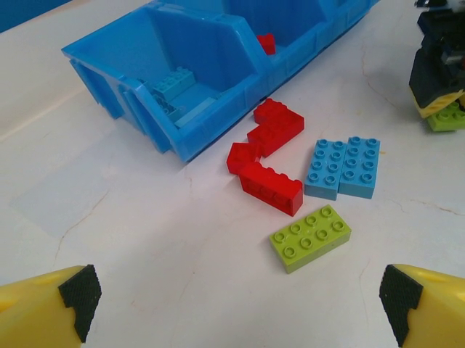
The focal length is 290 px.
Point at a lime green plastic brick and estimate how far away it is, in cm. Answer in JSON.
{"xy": [322, 231], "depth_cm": 24.4}
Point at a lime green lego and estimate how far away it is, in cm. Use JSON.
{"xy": [449, 119], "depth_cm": 29.5}
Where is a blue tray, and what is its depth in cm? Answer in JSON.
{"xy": [175, 69], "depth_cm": 49.5}
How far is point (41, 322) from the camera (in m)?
0.069
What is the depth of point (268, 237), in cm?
27.1
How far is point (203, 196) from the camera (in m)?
0.319
